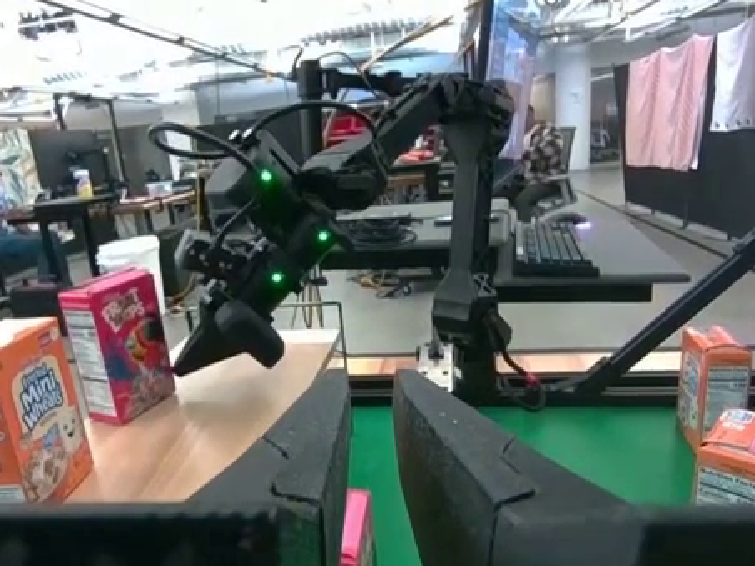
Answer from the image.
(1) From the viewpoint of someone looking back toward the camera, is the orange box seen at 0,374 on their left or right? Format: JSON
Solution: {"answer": "right"}
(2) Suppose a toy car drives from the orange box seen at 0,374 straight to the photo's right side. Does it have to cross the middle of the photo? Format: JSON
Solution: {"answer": "yes"}
